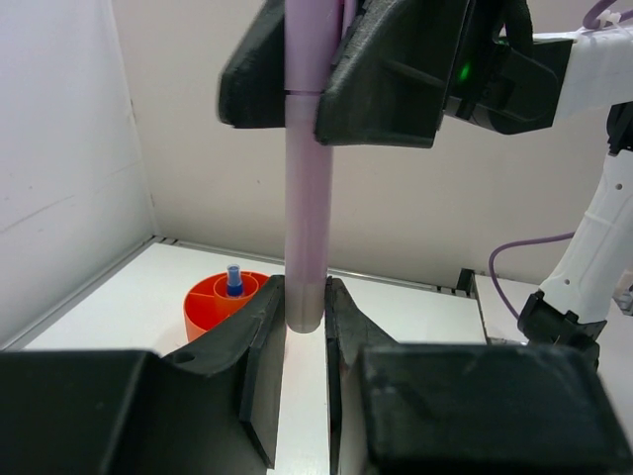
nearer the camera, the spot at (590, 321) or the lilac plastic marker pen at (307, 198): the lilac plastic marker pen at (307, 198)
depth to the spot at (497, 108): 23.2 centimeters
3D dist the spot at (115, 35) to the spot at (381, 187): 60.0 centimeters
distance from camera to the spot at (295, 107): 10.4 centimeters
foreground pick, the spot at (381, 187) vs the spot at (520, 27): the spot at (520, 27)
the spot at (591, 160) camera distance: 68.7 centimeters
